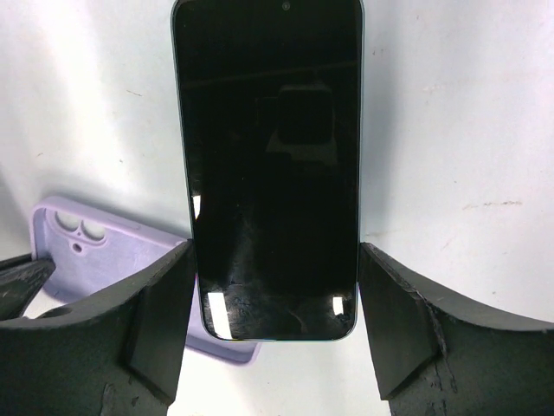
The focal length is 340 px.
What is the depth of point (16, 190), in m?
0.202
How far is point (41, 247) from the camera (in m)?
0.214
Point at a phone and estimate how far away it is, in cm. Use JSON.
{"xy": [268, 68], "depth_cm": 12.4}
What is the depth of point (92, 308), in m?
0.078
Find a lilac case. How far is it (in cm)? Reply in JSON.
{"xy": [93, 260], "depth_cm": 21.2}
